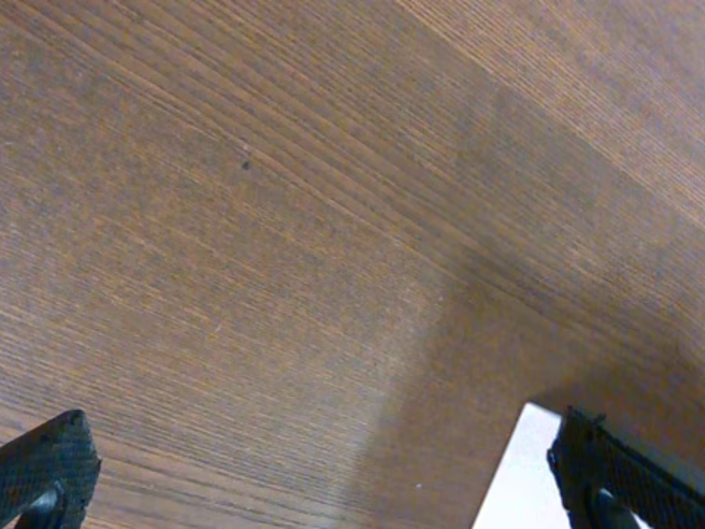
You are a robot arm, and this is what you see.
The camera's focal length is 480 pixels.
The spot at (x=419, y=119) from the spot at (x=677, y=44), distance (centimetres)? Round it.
18 cm
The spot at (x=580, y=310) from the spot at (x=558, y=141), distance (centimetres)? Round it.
10 cm
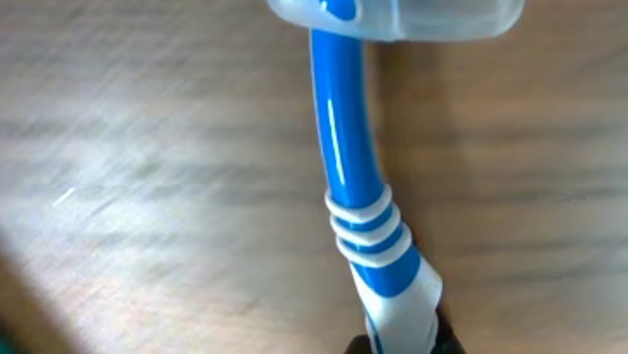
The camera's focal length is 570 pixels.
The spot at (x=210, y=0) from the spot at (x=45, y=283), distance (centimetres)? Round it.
7 cm
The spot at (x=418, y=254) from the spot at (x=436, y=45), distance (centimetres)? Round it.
3 cm
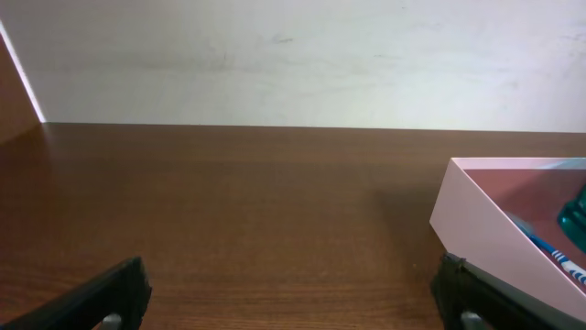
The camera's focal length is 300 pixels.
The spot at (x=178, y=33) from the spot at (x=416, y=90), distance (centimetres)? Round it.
47 cm
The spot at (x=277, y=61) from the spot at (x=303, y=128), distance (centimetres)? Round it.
14 cm
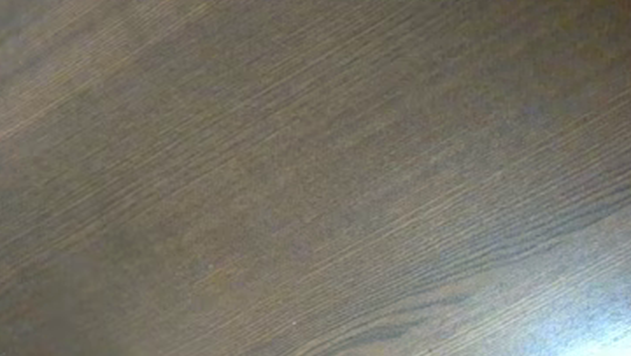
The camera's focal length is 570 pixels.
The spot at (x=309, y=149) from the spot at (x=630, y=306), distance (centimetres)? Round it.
25 cm
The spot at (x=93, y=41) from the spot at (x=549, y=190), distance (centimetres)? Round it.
35 cm
